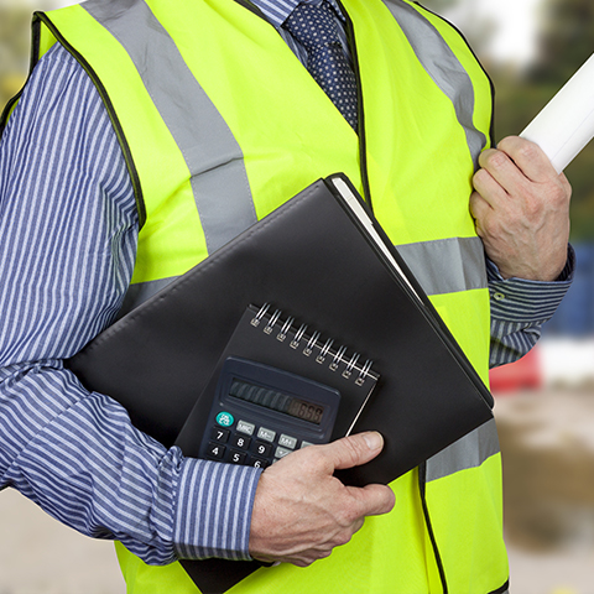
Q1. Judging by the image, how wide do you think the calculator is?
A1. Approximately 94 millimeters.

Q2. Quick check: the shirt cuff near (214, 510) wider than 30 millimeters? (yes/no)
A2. Yes.

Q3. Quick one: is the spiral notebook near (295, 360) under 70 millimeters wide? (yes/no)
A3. No.

